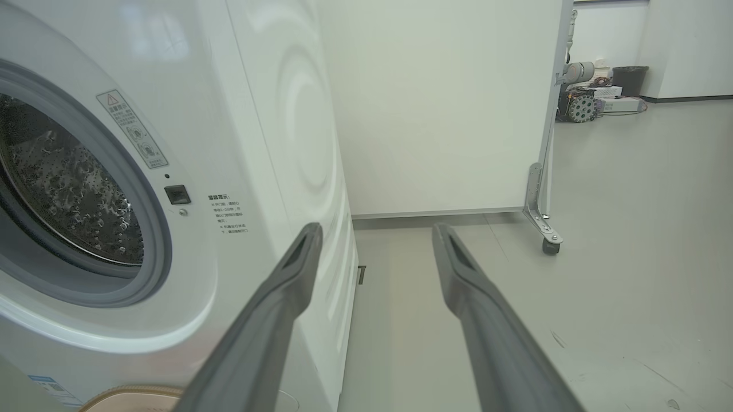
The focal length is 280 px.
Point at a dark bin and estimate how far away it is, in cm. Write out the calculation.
Pixel: (630, 80)
Edge pixels: (611, 79), (643, 81)
Size in pixels = √((643 - 611)² + (81 - 79)²) = 32 px
Actual size ≈ 28.0 cm
Depth = focal length × actual size / size in pixels = 280 × 28.0 / 32 = 245.0 cm
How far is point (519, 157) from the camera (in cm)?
85.4
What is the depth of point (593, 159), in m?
1.400
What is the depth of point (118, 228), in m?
0.525
